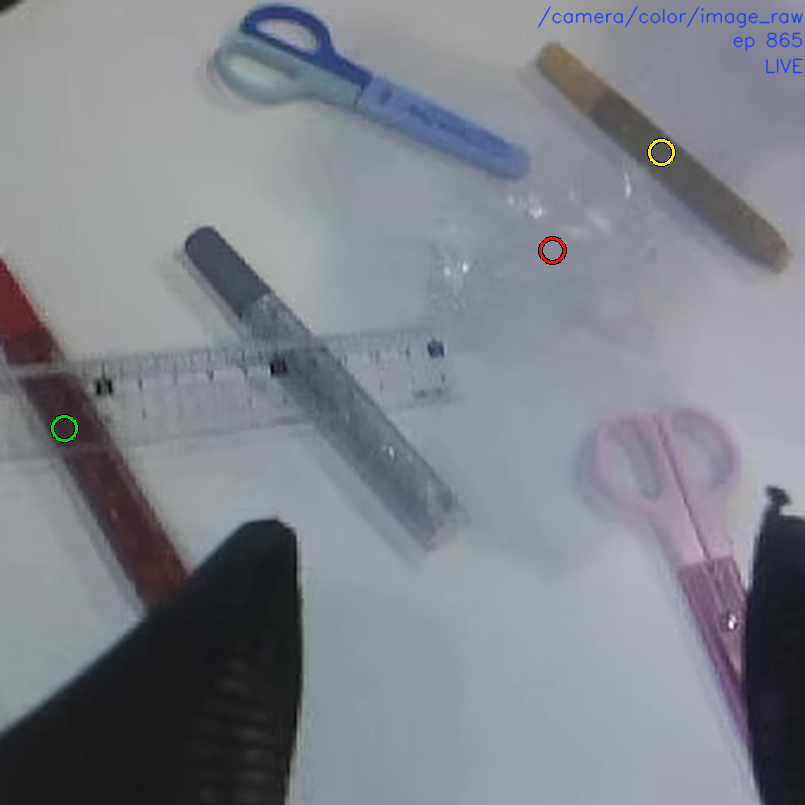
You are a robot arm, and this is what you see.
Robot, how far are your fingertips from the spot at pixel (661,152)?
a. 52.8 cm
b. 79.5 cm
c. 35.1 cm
c
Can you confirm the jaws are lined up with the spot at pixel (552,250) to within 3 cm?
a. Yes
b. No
b
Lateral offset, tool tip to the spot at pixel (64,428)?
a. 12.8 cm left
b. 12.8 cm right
a
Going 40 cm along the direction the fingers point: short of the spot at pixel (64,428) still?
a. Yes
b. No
b
